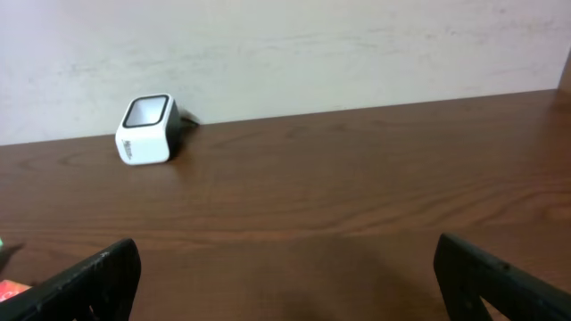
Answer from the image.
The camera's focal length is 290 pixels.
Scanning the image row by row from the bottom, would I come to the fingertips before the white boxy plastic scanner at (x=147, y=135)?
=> yes
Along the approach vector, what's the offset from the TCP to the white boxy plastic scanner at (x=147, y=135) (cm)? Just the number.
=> 36.6
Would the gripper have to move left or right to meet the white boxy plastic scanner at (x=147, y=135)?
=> left
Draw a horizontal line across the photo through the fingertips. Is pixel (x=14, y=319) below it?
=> yes
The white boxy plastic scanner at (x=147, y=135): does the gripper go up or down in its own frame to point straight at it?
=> down
